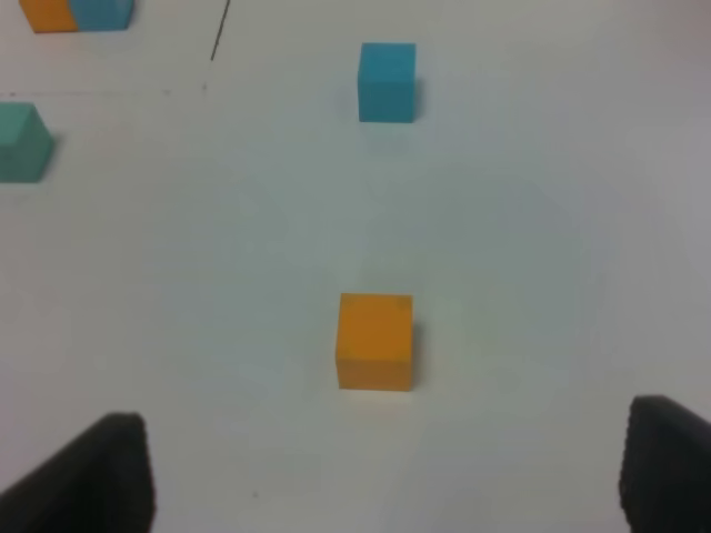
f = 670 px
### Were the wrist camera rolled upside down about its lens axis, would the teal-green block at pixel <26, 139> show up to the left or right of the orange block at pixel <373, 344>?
right

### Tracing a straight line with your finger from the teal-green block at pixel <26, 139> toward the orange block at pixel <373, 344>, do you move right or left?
right

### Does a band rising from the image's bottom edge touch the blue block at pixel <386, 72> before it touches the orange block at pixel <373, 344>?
no

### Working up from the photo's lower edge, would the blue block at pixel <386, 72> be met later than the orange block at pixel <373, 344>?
yes

